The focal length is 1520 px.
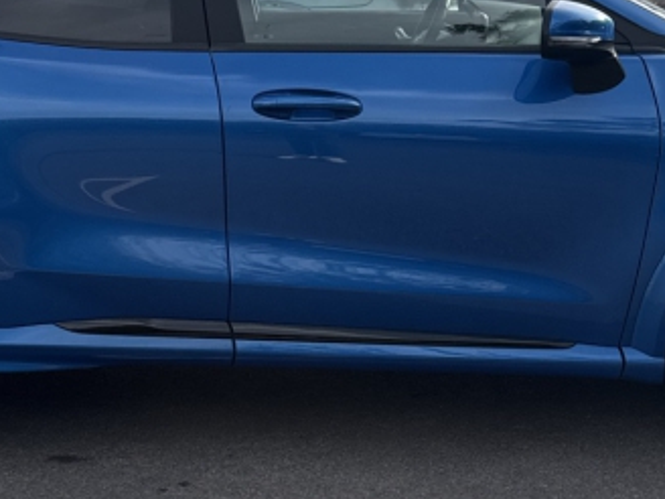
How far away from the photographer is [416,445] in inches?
173

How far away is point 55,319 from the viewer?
4107mm

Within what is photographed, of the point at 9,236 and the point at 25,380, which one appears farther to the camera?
the point at 25,380

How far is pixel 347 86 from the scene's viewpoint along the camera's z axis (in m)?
3.98

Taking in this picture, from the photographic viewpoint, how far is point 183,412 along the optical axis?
470 cm

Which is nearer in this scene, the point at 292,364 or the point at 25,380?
the point at 292,364

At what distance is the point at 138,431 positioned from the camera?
179 inches

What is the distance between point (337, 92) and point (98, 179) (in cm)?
67

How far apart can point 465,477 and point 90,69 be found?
149 centimetres

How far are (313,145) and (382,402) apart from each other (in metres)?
1.12

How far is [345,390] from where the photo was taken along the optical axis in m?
4.90

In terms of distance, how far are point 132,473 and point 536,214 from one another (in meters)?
1.32

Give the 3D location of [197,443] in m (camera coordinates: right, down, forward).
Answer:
(-0.39, 0.56, 4.44)

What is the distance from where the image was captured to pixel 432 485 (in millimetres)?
4102

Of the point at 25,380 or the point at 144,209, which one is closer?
the point at 144,209

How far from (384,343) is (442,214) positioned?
0.39 metres

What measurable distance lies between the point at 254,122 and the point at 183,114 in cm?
19

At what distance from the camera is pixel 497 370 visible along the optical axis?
412 cm

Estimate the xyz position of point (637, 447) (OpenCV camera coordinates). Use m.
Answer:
(0.87, 0.56, 4.36)

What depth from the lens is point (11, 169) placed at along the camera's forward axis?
400cm

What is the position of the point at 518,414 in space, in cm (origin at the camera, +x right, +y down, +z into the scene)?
(56, 50, 465)
